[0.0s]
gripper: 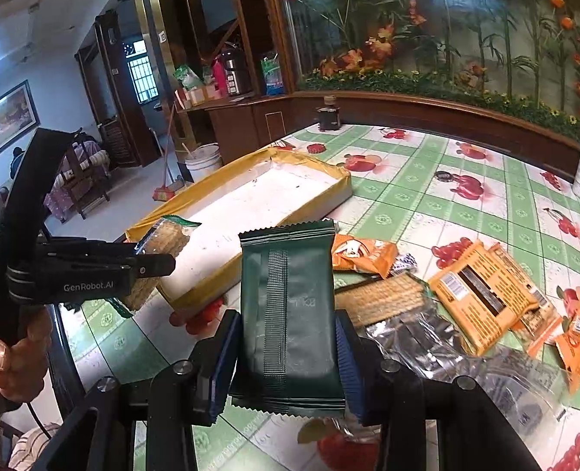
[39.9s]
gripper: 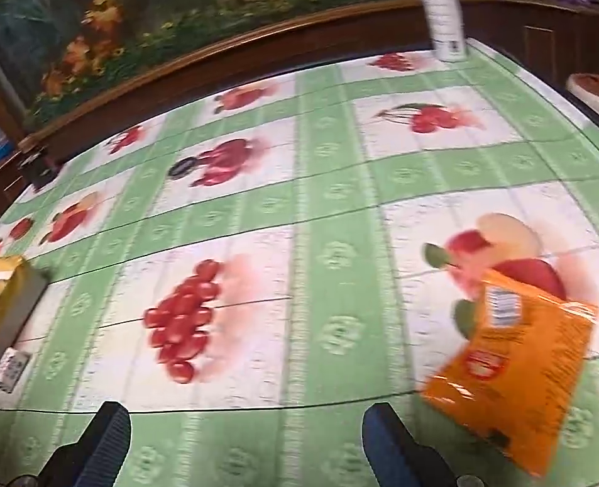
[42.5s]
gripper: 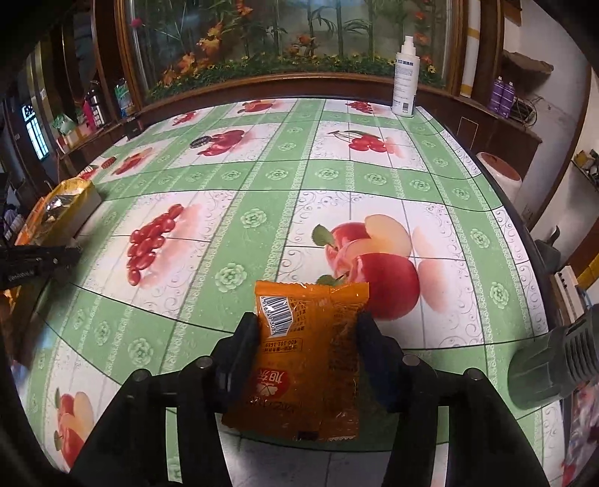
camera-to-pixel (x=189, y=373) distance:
0.2 ft
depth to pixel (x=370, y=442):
0.3 ft
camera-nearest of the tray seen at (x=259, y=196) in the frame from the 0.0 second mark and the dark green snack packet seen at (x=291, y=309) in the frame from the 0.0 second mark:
The dark green snack packet
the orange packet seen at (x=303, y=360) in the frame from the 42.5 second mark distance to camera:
0.3 ft
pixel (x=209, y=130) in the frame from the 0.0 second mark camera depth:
6.8 ft
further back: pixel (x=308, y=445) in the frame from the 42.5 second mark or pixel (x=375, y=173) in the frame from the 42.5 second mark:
Pixel (x=375, y=173) in the frame from the 42.5 second mark
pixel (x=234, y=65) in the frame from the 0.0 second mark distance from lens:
5.3 ft
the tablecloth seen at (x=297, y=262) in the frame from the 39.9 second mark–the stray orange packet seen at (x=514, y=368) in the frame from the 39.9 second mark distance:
0.5 ft
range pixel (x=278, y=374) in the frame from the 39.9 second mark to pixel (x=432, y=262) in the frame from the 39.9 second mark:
0.3 ft
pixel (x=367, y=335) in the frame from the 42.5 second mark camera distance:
0.3 ft
